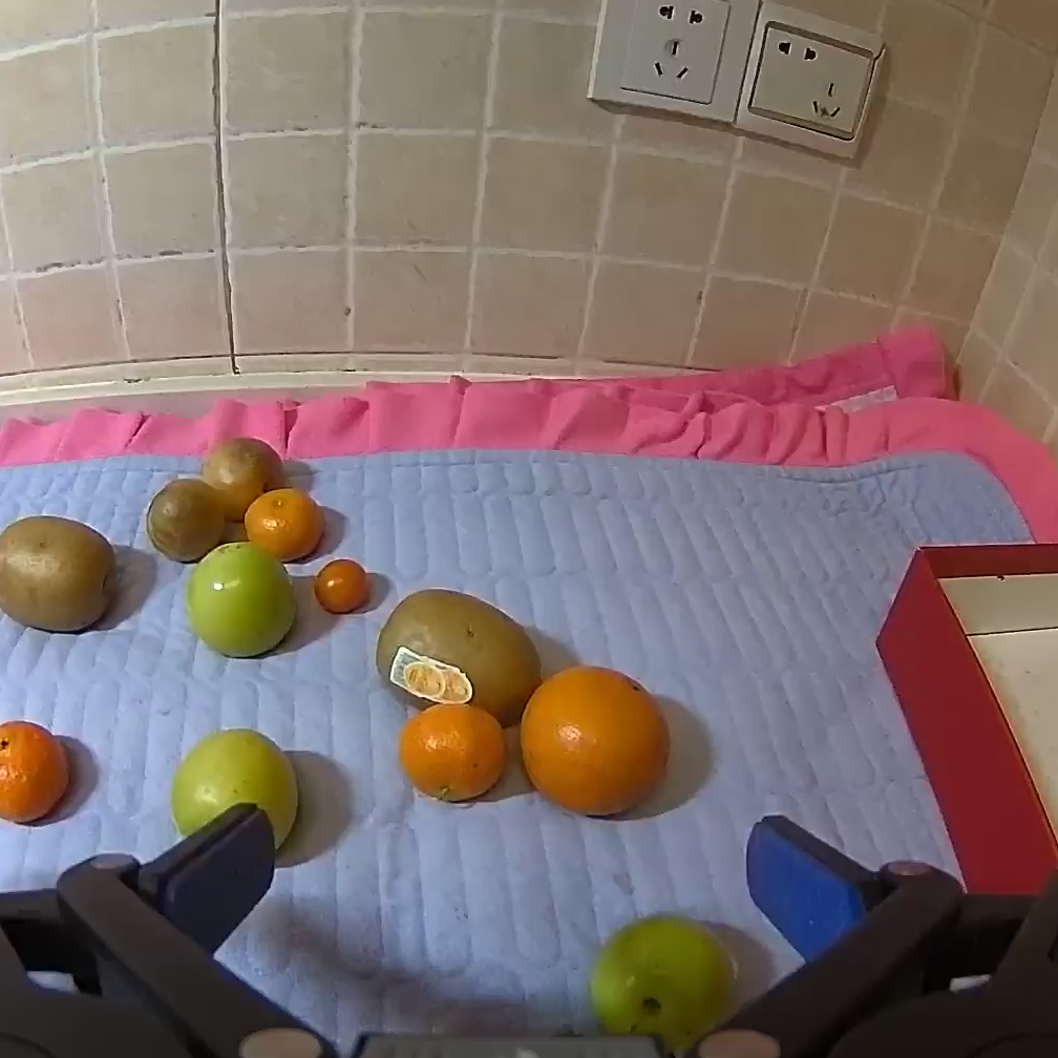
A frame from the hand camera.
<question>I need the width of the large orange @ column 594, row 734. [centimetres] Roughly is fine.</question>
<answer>6</answer>
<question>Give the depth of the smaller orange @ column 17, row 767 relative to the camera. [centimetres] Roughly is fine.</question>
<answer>26</answer>
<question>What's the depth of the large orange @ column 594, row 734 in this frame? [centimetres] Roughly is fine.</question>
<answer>29</answer>
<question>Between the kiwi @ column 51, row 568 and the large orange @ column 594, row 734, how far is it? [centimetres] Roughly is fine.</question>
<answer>25</answer>
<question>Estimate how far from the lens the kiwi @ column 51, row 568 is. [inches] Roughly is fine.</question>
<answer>12</answer>
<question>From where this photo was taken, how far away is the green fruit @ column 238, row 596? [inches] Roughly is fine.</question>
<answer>13</answer>
